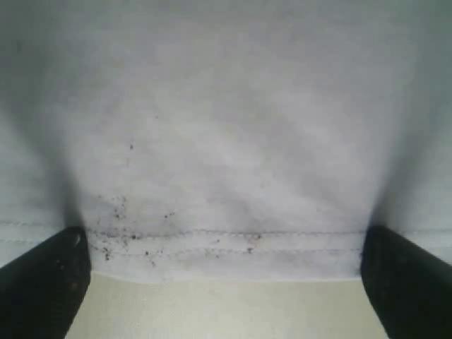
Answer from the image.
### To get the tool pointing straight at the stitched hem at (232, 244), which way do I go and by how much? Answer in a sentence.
The sideways and vertical offset from the gripper's axis to the stitched hem at (232, 244) is 0.1 cm to the right and 0.3 cm up.

